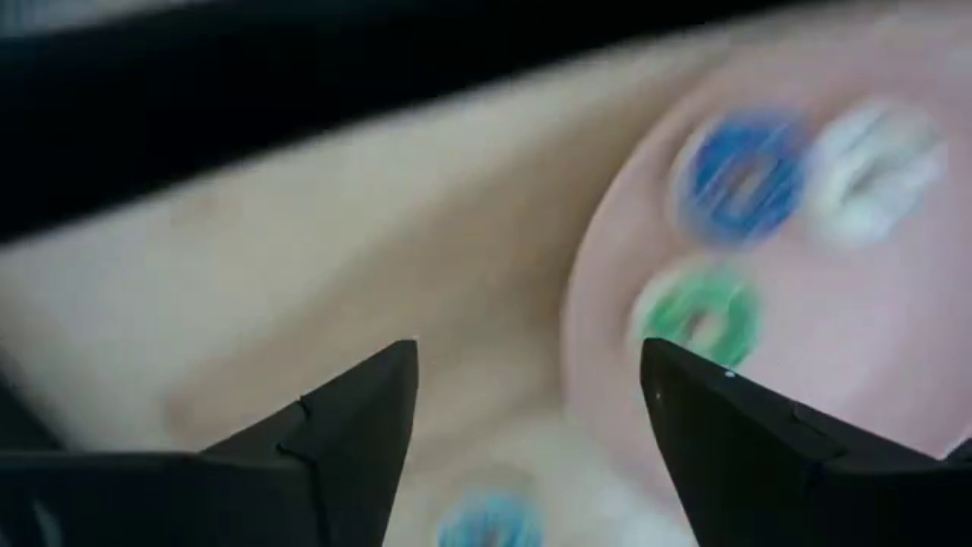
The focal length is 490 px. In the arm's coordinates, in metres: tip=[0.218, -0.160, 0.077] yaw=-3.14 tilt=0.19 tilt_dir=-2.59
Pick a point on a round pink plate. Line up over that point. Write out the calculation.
Round pink plate: at (896, 379)
Where the gripper would land: (473, 261)
Offset right in the picture ≈ 0.201 m
Offset up in the picture ≈ -0.059 m
Picture right, in the arm's axes = (cos(yaw), sin(yaw)) = (cos(-3.14), sin(-3.14)) = (-1.000, -0.002)
Picture up, in the arm's axes = (-sin(yaw), cos(yaw)) = (0.002, -1.000)
Move = offset right × picture right + offset up × picture up = 0.201 × (-1.000, -0.002) + (-0.059) × (0.002, -1.000) = (-0.201, 0.059) m
New position = tip + move = (0.218, -0.160) + (-0.201, 0.059) = (0.017, -0.101) m
Length of the move = √((-0.201)² + 0.059²) = 0.209 m
Lined up before the move (within 0.02 m)? 0.209 ≥ 0.02, so no
